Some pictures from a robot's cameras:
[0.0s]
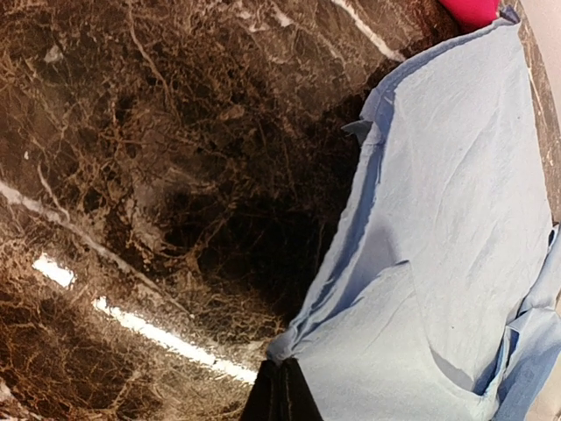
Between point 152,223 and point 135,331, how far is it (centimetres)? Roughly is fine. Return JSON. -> {"value_cm": 5}
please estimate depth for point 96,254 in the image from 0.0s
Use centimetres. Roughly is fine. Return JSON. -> {"value_cm": 11}
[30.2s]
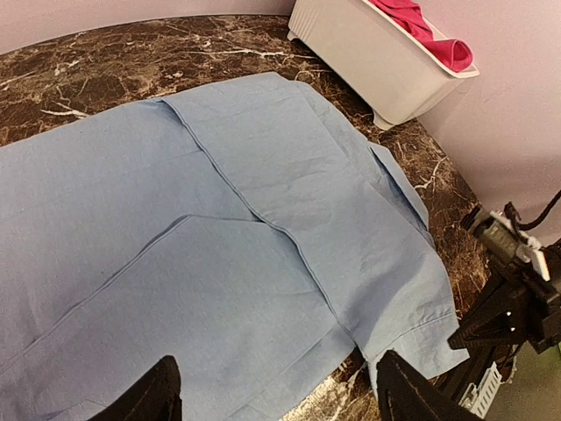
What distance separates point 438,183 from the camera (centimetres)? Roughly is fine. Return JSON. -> {"value_cm": 49}
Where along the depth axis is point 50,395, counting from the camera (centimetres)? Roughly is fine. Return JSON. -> {"value_cm": 16}
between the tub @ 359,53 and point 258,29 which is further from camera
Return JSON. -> {"value": "point 258,29"}
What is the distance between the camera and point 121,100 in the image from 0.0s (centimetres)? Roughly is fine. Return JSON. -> {"value_cm": 11}
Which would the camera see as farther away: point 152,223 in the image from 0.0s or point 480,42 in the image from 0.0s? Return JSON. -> {"value": "point 480,42 in the image from 0.0s"}
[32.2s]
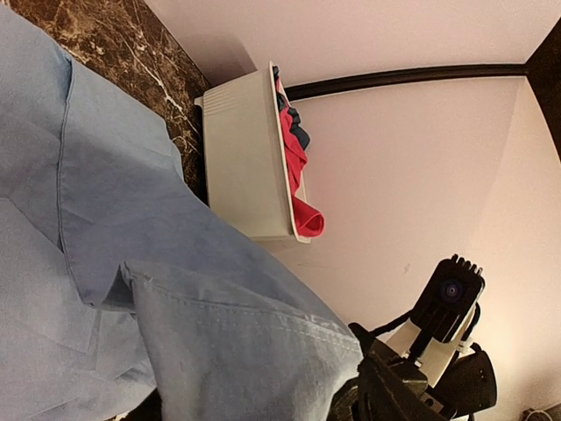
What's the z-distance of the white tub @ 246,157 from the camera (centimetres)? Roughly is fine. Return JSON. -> {"value_cm": 50}
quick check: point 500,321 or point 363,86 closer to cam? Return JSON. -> {"value": "point 500,321"}
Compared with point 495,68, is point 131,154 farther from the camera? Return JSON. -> {"value": false}
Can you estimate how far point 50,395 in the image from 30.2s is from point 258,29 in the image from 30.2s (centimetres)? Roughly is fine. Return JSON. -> {"value_cm": 64}
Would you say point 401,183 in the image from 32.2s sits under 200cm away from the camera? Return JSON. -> {"value": true}
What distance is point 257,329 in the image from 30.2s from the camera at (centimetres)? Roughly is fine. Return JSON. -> {"value_cm": 25}
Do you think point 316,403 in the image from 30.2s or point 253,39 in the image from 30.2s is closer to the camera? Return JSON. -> {"value": "point 316,403 in the image from 30.2s"}
